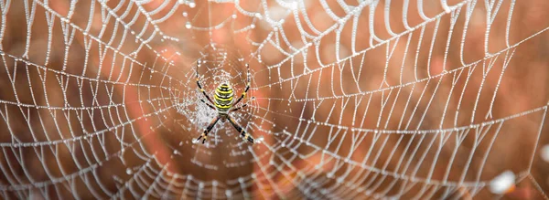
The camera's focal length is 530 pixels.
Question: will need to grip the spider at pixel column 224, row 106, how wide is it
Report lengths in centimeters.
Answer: 2.9 centimeters.

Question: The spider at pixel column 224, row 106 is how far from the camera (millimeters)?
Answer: 264 millimeters.

